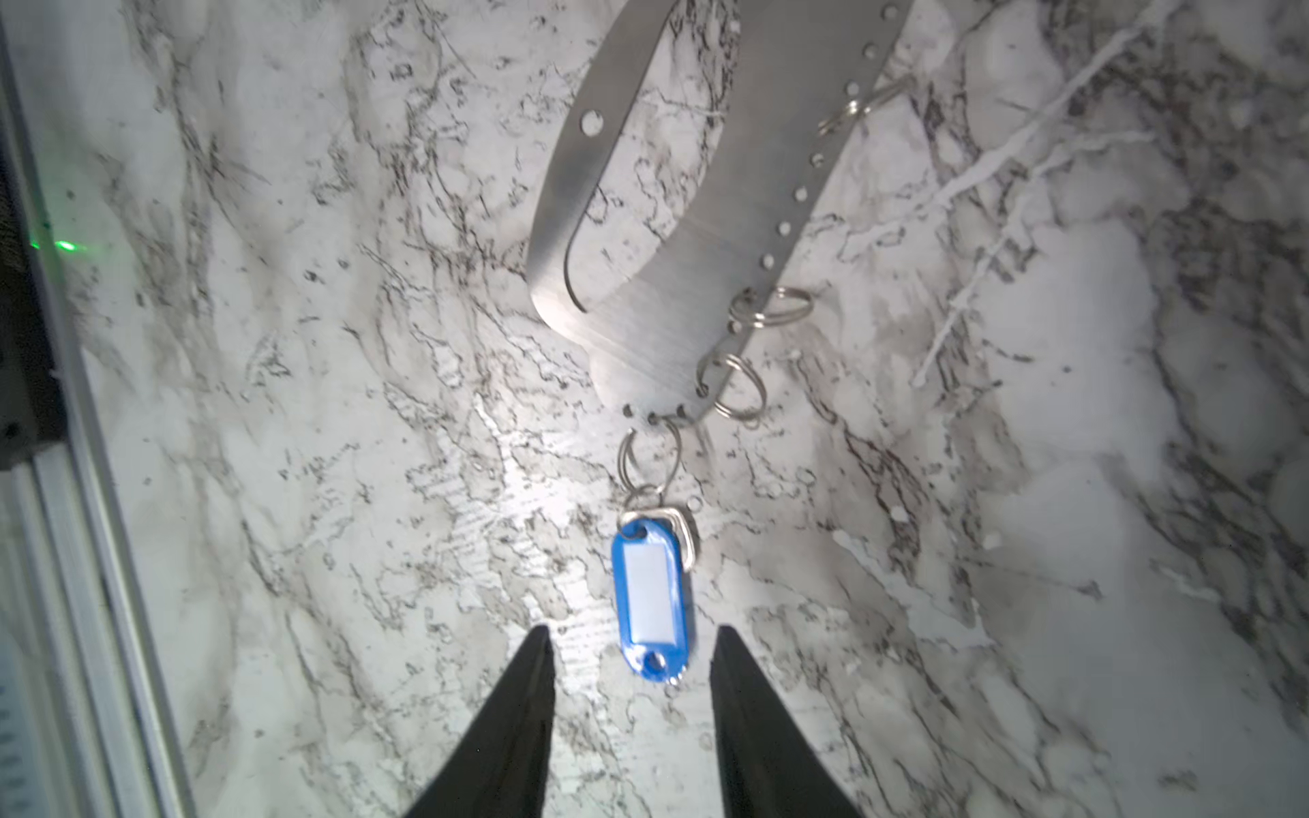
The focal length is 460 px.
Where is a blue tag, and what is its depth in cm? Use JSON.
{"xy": [648, 552], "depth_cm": 14.5}
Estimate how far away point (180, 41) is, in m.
0.194
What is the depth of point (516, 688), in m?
0.075
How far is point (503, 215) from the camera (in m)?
0.159
